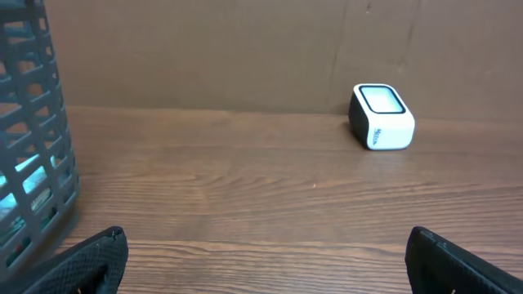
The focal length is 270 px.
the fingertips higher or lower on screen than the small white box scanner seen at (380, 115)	lower
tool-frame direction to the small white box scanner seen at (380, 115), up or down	down
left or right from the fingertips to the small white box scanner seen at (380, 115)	right
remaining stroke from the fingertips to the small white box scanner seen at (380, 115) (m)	0.380
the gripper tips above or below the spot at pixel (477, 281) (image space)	above
